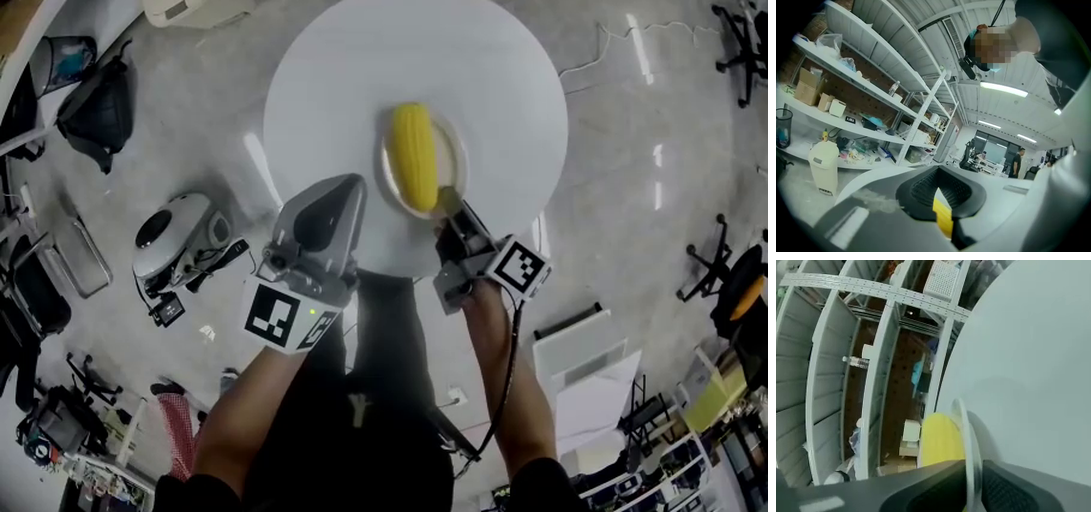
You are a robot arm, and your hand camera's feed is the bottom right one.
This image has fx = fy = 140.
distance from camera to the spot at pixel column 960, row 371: 28 cm
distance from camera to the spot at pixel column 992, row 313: 18 cm
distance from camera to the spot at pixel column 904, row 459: 117 cm
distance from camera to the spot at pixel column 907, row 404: 165 cm
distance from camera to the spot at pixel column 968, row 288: 123 cm
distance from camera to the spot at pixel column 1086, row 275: 5 cm
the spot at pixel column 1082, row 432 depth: 5 cm
